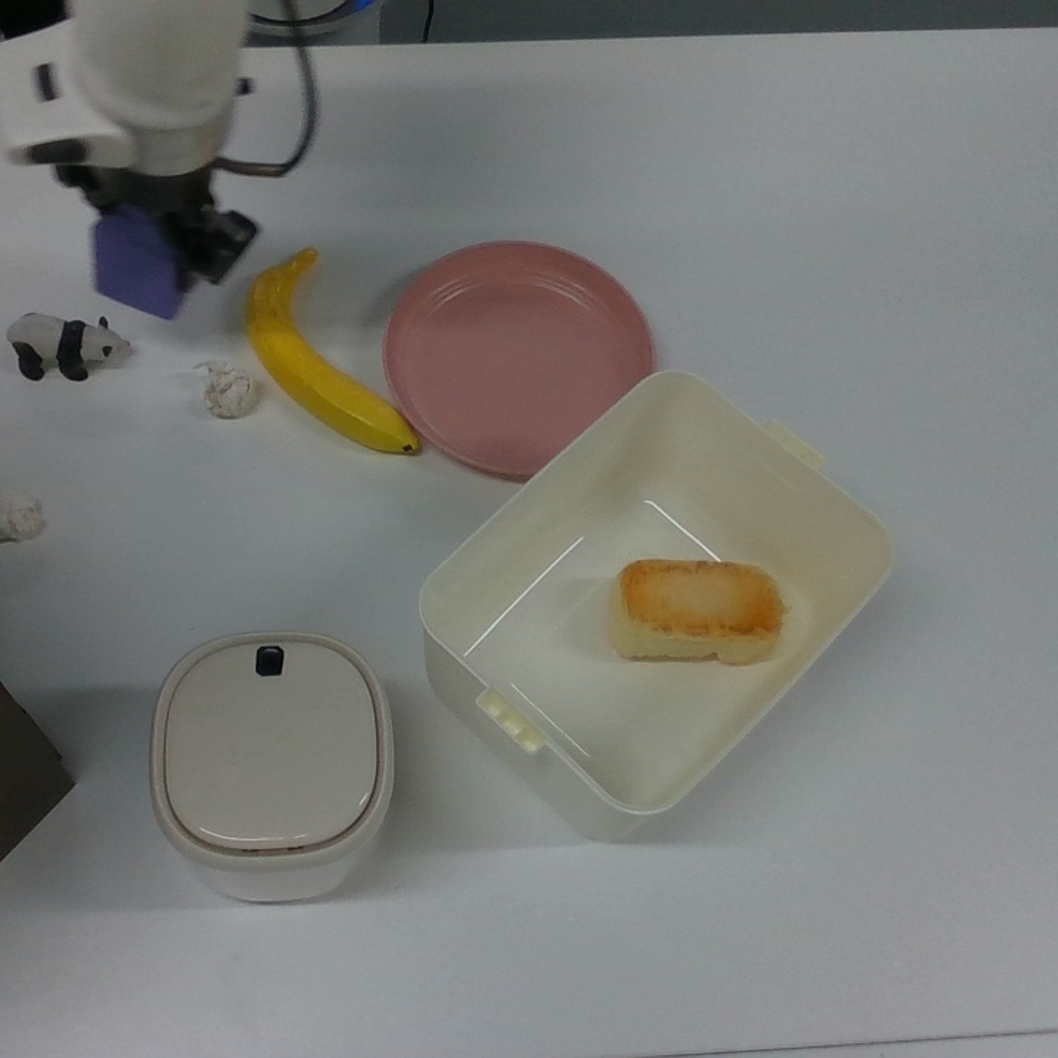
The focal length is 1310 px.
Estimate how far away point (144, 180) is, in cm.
73.9
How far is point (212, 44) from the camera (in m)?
0.62
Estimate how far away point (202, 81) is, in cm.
65.4
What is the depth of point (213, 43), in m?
0.62
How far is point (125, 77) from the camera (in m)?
0.65
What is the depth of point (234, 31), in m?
0.62
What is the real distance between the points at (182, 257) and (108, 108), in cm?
18.0
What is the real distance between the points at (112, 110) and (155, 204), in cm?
9.6
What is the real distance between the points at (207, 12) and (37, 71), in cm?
13.8
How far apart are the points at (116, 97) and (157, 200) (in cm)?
10.1
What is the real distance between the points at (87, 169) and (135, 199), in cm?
11.0
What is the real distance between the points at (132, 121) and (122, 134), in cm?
1.2
